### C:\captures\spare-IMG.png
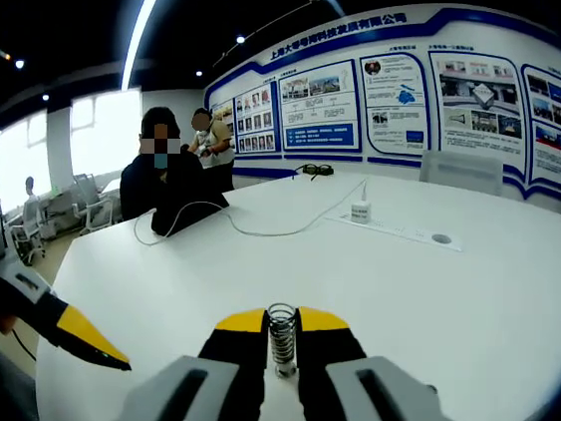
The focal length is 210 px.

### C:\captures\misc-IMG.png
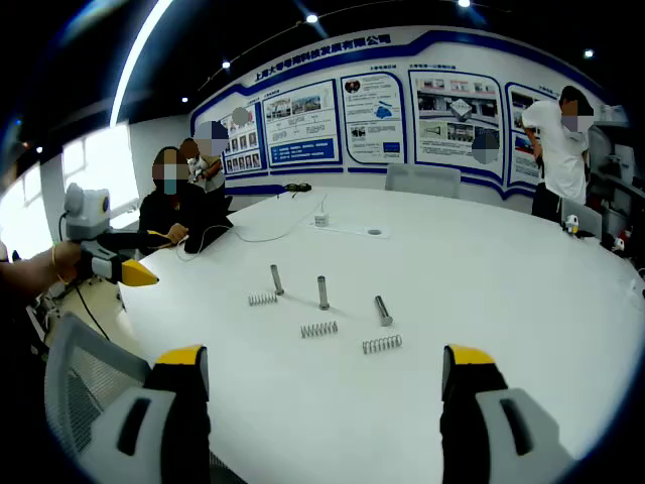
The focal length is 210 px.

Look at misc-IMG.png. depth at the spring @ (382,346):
247mm
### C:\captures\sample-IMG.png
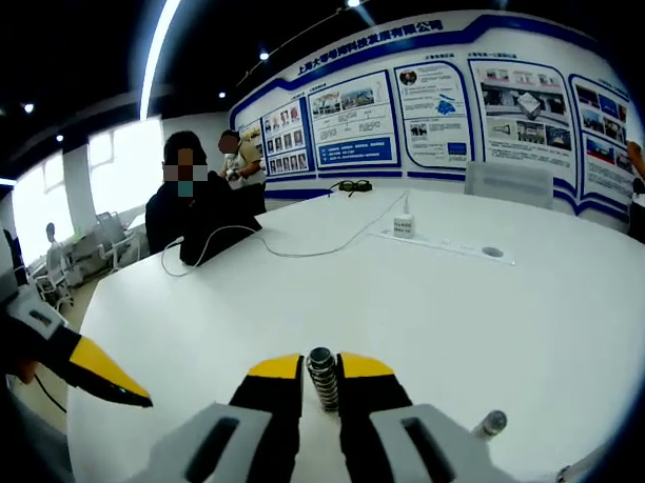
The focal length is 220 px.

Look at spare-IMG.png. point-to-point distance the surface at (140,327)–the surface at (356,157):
2312mm
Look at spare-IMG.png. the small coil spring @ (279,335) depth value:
108mm
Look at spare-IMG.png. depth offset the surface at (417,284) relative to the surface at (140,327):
41mm
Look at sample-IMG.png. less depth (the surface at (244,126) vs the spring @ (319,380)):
the spring @ (319,380)
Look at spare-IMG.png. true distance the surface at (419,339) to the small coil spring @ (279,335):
133mm
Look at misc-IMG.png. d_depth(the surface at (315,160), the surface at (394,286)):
2125mm
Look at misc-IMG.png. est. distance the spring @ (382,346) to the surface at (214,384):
226mm
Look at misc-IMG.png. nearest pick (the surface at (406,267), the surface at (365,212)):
the surface at (406,267)
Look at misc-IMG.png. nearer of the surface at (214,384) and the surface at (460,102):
the surface at (214,384)
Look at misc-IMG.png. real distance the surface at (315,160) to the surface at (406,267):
2390mm
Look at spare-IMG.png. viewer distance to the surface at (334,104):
2110mm
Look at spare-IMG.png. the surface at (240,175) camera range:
3870mm
